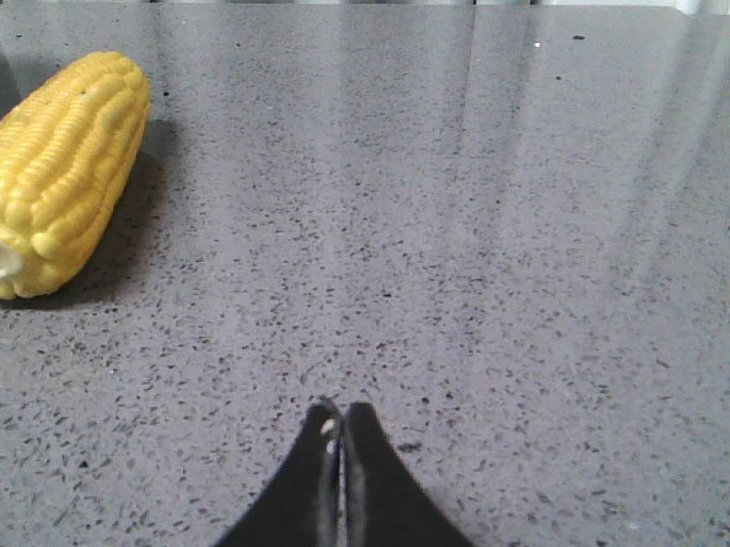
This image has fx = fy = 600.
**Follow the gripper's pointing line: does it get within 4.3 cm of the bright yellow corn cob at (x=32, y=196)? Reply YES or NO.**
NO

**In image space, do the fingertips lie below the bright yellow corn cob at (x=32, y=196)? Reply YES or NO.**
YES

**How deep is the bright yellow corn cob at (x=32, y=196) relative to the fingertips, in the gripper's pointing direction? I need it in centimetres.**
8.6

